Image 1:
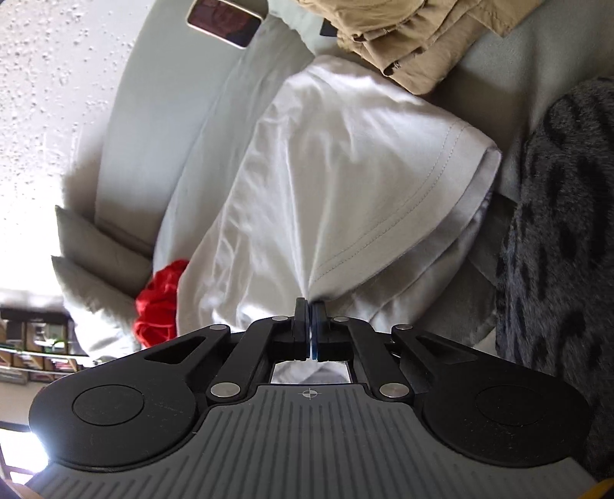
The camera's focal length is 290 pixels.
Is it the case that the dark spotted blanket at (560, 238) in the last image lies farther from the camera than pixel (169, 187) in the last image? no
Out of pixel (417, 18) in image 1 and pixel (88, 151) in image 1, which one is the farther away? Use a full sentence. Between pixel (417, 18) in image 1 and pixel (88, 151) in image 1, the more distant from the lens is pixel (88, 151) in image 1.
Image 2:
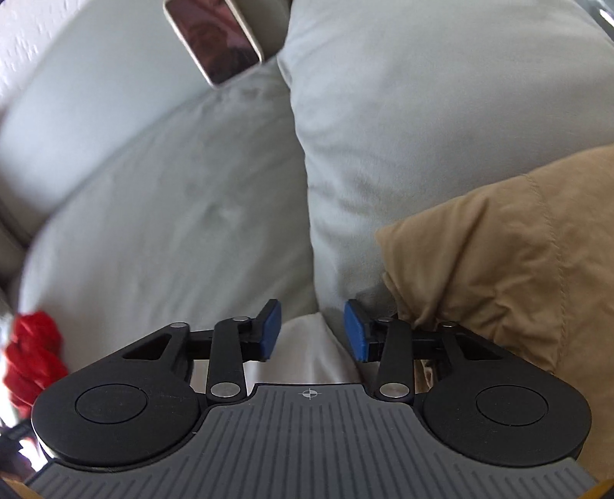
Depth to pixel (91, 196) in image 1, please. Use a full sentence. The distance between the lens and pixel (91, 196) in image 1 is 84.5 centimeters.
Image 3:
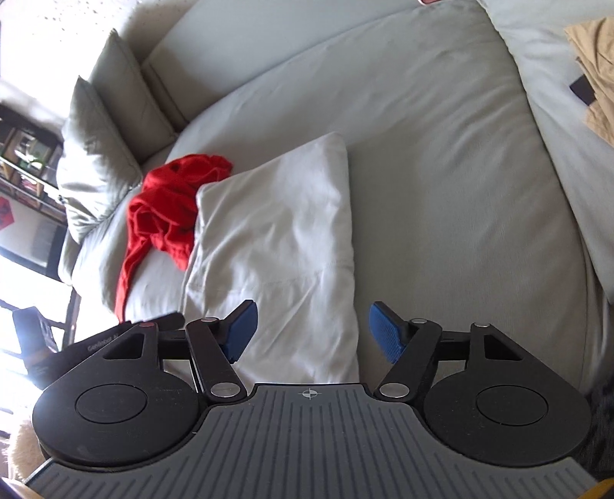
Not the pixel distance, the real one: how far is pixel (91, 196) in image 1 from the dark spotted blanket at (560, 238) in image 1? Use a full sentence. The direct distance between pixel (91, 196) in image 1 and the dark spotted blanket at (560, 238) in image 1 works out to 122.1 centimeters.
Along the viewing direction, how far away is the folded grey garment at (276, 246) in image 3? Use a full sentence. Seen from the camera, the folded grey garment at (276, 246) in image 3 lies at a depth of 26.4 centimeters.
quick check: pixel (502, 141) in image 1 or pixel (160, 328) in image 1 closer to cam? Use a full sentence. Depth-wise, of pixel (502, 141) in image 1 and pixel (160, 328) in image 1, the nearer is pixel (502, 141) in image 1.
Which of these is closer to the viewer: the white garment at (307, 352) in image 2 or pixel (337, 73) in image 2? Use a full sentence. Comparing how far the white garment at (307, 352) in image 2 and pixel (337, 73) in image 2 are from the camera, the nearer is the white garment at (307, 352) in image 2.
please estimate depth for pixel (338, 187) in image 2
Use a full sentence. Pixel (338, 187) in image 2 sits 19.4 centimeters from the camera.
